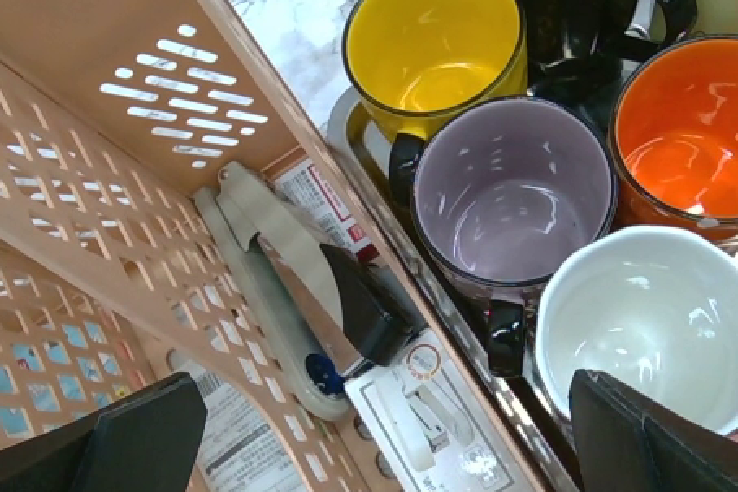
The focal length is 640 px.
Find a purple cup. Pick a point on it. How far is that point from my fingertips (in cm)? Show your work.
Where the fingertips would meet: pixel (384, 386), depth ≈ 14.9 cm
Purple cup: pixel (516, 189), depth ≈ 34.9 cm
Forward = object depth - fingertip depth = 34.9 - 14.9 = 20.0 cm
Right of the fingertips ≈ 6.2 cm
Down from the fingertips ≈ -8.3 cm
Total distance = sqrt(forward^2 + right^2 + down^2) = sqrt(20.0^2 + 6.2^2 + (-8.3)^2) = 22.5 cm
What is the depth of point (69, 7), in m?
0.233
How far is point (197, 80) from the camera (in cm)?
29.3
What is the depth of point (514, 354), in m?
0.276
